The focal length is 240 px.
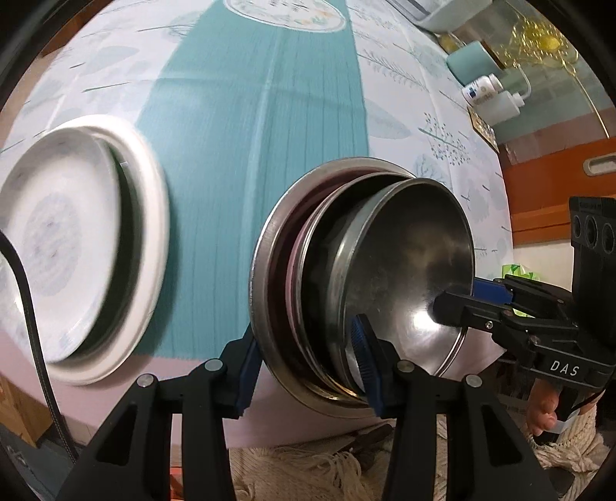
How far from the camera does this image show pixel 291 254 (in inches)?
4.04

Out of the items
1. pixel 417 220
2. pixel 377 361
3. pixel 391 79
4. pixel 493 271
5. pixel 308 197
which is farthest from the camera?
pixel 493 271

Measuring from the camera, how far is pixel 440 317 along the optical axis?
0.429 feet

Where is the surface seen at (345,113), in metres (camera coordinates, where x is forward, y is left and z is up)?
(0.215, -0.041, 0.157)

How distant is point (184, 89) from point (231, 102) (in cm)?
5.3

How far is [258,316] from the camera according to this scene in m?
0.10

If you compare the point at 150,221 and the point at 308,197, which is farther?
the point at 150,221

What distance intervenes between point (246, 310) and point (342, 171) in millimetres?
118

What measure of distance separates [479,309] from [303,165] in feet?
0.57

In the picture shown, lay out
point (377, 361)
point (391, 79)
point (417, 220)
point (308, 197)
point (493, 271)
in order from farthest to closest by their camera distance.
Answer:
point (493, 271) → point (391, 79) → point (417, 220) → point (308, 197) → point (377, 361)

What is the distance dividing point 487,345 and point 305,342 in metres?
0.38

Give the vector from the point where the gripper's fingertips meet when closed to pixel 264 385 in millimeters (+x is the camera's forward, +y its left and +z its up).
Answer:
(40, 34, -65)

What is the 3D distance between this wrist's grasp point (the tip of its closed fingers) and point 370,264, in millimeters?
49

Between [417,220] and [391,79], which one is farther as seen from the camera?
[391,79]

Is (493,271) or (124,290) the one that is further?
(493,271)

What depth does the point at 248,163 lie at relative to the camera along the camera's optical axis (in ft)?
0.58

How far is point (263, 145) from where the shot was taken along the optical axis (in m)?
0.18

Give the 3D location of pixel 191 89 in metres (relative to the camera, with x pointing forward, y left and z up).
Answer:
(0.160, 0.109, 0.162)

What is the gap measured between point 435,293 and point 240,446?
0.674 ft

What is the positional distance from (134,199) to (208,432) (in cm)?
15.0

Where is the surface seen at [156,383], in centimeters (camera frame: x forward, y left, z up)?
(6.2, 5.2, -4.2)

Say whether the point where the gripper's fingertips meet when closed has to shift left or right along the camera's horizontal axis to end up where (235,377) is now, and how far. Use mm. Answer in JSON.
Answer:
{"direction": "left", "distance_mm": 25}

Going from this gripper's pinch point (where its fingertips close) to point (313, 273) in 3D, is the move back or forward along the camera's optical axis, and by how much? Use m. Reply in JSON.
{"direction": "back", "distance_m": 0.034}

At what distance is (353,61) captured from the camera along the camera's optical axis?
9.08 inches

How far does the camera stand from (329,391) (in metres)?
0.11

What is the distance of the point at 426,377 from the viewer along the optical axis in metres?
0.07

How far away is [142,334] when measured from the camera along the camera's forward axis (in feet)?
0.42
